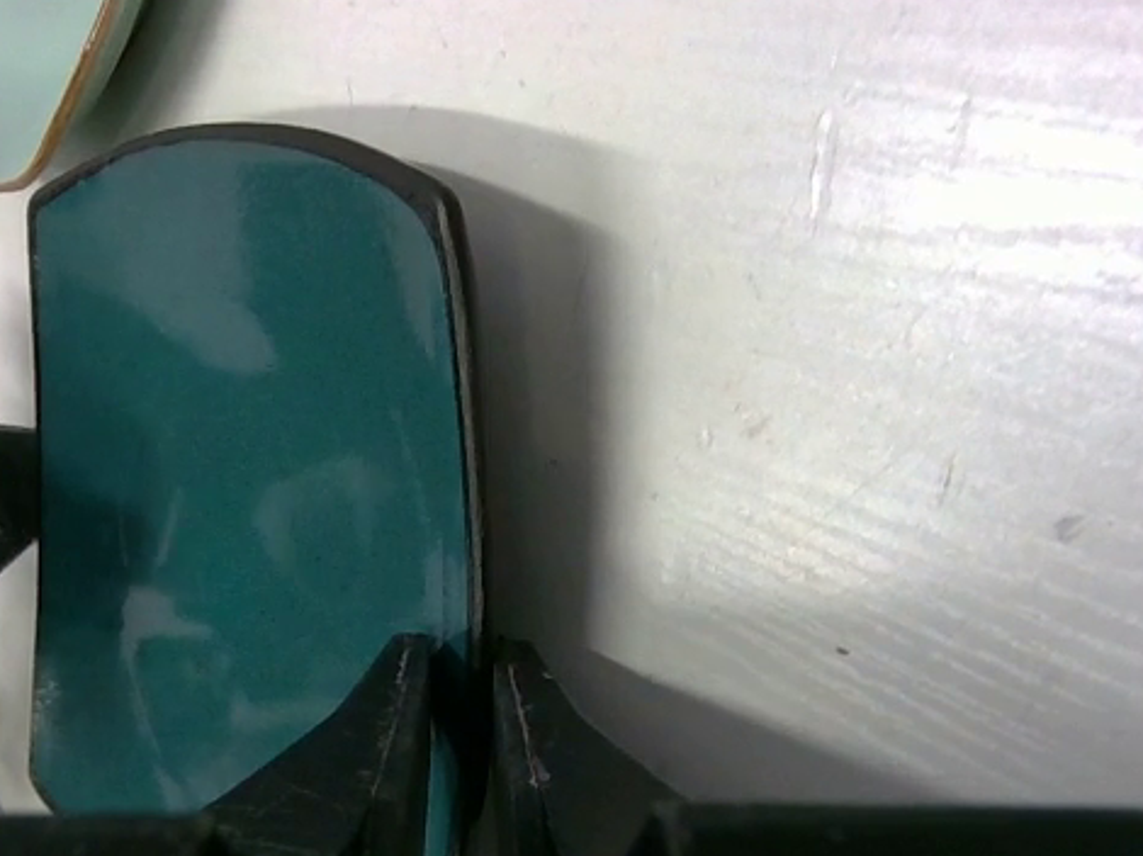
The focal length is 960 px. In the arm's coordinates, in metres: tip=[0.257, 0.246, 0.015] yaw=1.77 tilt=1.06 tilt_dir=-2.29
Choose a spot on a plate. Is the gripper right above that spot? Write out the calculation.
Plate: at (27, 23)
Spot straight below the gripper: (461, 657)
Gap right in the picture ~ -0.194 m
Gap up in the picture ~ 0.159 m
Picture right, in the arm's axes = (cos(yaw), sin(yaw)) = (cos(1.77), sin(1.77)) = (-0.198, 0.980)
Picture up, in the arm's axes = (-sin(yaw), cos(yaw)) = (-0.980, -0.198)
Move = gap right * picture right + gap up * picture up = -0.194 * (-0.198, 0.980) + 0.159 * (-0.980, -0.198) = (-0.117, -0.222) m
New position = tip + move = (0.257, 0.246) + (-0.117, -0.222) = (0.140, 0.024) m
Distance to move = sqrt((-0.117)**2 + (-0.222)**2) = 0.251 m
Lined up (within 0.02 m)? 0.251 >= 0.02, so no
